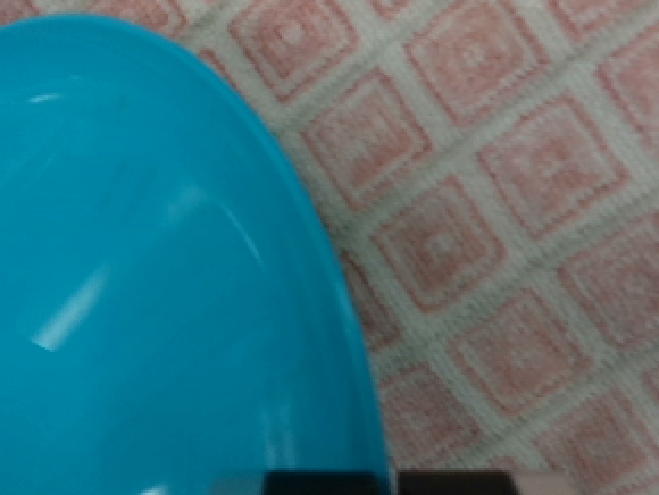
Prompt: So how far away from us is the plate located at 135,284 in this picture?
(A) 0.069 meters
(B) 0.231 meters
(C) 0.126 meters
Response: C

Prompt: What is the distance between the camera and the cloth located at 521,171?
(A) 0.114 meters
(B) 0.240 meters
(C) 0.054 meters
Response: A

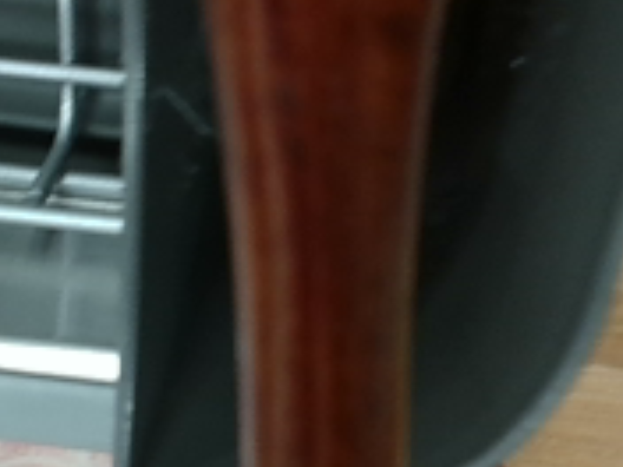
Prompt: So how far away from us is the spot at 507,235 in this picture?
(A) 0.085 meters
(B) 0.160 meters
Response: B

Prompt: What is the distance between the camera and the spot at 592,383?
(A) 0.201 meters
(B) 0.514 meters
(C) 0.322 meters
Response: C

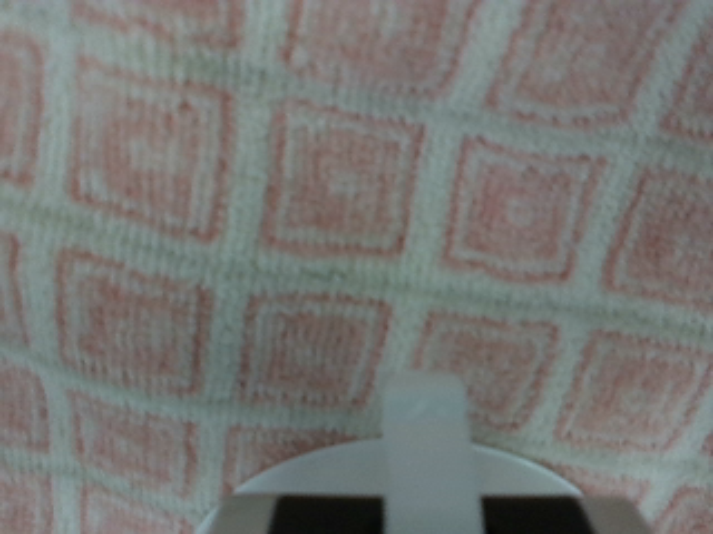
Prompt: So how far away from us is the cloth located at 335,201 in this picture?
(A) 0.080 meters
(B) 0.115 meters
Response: A

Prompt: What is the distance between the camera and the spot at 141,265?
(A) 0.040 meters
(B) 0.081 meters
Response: B

